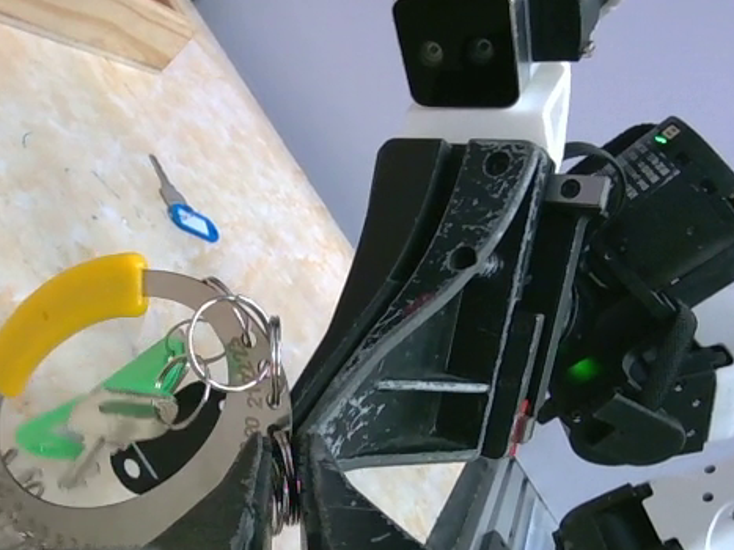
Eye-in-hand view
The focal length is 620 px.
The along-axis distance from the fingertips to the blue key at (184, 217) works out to 28.7cm.
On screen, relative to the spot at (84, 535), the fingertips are higher.
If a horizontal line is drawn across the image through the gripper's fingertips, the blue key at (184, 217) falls above it.
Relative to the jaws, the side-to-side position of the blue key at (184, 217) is 7.6cm left.
